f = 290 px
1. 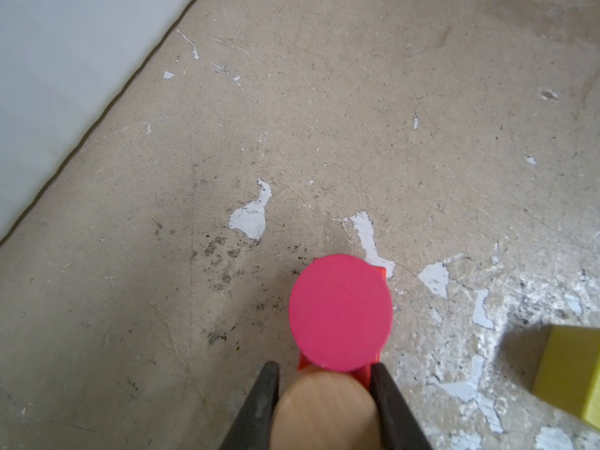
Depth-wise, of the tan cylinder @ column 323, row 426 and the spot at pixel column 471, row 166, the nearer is the tan cylinder @ column 323, row 426.
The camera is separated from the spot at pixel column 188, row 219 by 16.5cm.
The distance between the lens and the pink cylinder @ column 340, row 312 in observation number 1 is 7.9cm.
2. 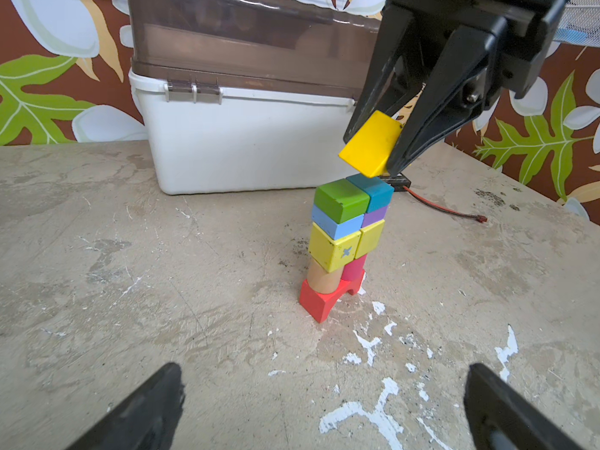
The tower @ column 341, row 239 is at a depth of 21.9cm.
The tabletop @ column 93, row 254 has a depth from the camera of 29.7cm.
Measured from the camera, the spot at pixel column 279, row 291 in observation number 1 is 14.5cm away.
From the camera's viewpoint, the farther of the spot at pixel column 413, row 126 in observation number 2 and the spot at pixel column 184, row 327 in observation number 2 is the spot at pixel column 184, row 327 in observation number 2.
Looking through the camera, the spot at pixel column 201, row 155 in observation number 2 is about 35.6cm away.
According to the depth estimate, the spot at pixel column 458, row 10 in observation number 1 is 16.3cm from the camera.
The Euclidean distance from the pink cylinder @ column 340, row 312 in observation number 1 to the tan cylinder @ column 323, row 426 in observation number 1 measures 2.7cm.
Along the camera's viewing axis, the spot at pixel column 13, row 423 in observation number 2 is 19.0cm out.
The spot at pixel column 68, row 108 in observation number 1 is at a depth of 16.9cm.
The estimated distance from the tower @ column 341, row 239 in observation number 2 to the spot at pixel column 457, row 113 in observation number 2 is 11.4cm.
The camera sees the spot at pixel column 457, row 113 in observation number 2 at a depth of 18.2cm.
